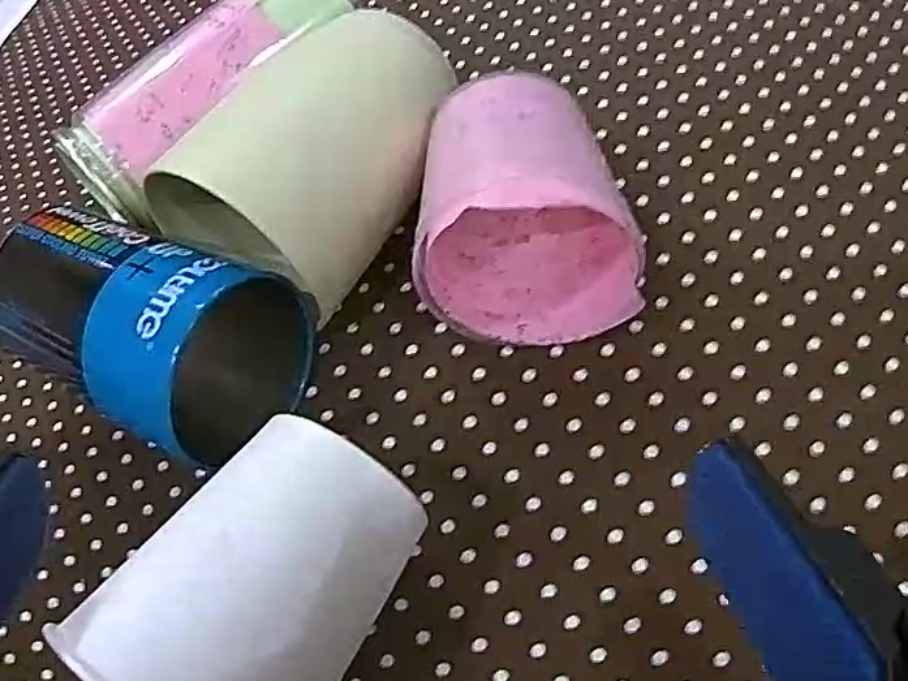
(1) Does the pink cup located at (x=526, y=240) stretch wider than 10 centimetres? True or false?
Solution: False.
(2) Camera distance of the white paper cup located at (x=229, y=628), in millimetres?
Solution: 165 millimetres.
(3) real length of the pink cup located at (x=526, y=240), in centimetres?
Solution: 8.7 centimetres.
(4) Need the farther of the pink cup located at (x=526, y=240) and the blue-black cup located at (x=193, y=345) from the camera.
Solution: The pink cup.
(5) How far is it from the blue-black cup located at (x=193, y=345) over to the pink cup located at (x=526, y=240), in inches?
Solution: 4.5 inches.
